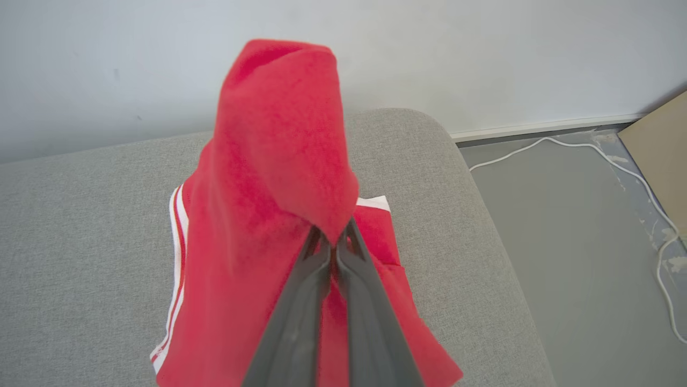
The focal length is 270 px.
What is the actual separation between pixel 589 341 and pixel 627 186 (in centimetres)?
46.8

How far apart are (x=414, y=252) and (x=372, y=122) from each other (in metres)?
0.19

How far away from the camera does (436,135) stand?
0.38 metres

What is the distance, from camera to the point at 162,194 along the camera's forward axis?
286 millimetres

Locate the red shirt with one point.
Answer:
(268, 162)

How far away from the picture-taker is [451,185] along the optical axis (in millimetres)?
341

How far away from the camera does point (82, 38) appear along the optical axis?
0.28 m

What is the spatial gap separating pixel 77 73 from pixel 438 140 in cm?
48.4

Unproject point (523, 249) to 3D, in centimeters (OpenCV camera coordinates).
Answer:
(44.1, 13.6, 62.9)

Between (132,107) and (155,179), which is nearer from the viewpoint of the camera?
(155,179)

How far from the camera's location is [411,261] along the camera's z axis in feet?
0.94

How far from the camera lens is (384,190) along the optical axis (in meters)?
0.32

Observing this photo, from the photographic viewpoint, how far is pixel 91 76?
0.33 metres

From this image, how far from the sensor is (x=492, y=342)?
0.26m

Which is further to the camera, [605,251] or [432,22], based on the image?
[605,251]

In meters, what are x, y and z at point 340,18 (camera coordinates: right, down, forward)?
(-0.002, -0.210, 0.313)

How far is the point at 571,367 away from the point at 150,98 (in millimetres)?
942
